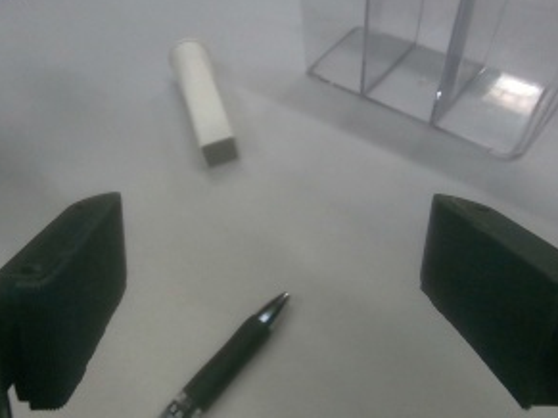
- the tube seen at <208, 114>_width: 1.9cm
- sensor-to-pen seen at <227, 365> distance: 15.6cm
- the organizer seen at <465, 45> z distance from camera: 17.1cm
